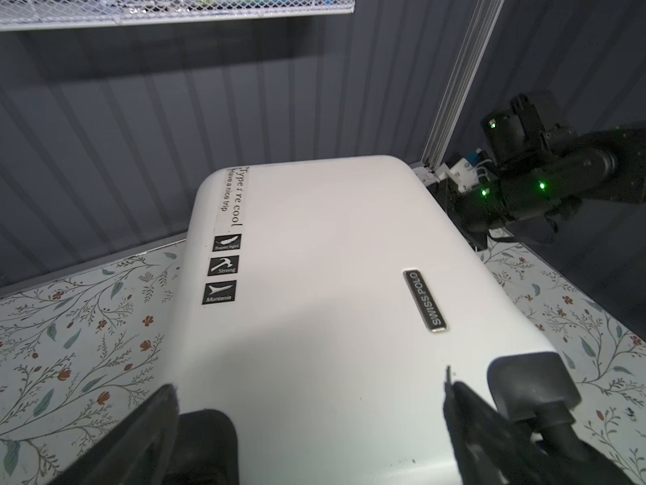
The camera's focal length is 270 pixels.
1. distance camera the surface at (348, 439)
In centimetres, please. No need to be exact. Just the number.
17
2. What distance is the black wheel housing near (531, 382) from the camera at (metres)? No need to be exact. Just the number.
0.20
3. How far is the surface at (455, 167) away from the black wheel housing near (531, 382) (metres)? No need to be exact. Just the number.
0.31
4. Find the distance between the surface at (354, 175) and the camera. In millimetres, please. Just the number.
367
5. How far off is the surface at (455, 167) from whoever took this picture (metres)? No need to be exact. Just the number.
0.43
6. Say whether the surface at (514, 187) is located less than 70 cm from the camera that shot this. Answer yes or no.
Yes.
